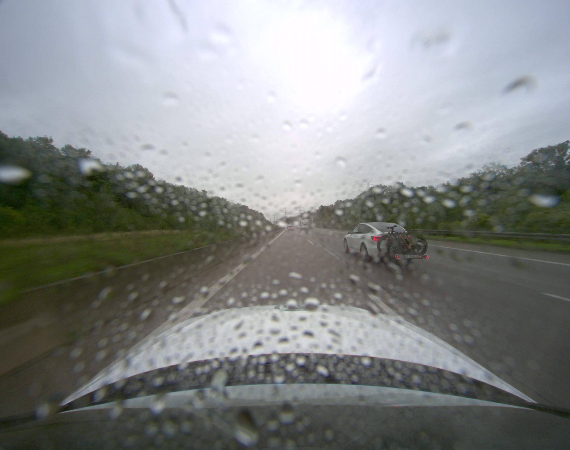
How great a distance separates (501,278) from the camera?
5.62 metres

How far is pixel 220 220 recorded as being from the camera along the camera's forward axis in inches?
526

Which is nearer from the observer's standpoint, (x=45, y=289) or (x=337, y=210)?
(x=45, y=289)

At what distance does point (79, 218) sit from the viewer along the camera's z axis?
3458 centimetres

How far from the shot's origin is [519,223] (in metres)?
15.5

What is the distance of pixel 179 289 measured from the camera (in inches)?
209

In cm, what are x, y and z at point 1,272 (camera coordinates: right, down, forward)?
(-333, 56, 247)

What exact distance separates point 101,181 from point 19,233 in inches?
962

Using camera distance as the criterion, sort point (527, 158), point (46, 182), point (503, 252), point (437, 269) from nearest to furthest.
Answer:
1. point (437, 269)
2. point (503, 252)
3. point (46, 182)
4. point (527, 158)

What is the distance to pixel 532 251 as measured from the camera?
10.1m

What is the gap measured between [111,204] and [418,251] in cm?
5092

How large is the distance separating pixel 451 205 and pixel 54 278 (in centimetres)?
3067

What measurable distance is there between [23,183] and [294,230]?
4785 cm

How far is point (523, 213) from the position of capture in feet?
53.2

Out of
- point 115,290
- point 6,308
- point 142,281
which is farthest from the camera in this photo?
point 142,281

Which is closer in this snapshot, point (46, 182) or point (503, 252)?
point (503, 252)

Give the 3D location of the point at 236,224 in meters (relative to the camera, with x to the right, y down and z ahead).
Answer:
(-4.15, 0.04, 16.79)

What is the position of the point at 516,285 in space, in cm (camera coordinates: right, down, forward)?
(532, 143, 500)

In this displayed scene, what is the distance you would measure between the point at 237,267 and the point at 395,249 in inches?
213

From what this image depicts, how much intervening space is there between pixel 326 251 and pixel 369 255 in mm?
4258

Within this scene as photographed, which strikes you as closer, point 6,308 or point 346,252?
point 6,308

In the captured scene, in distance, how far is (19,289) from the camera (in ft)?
7.89

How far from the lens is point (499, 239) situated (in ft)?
46.4
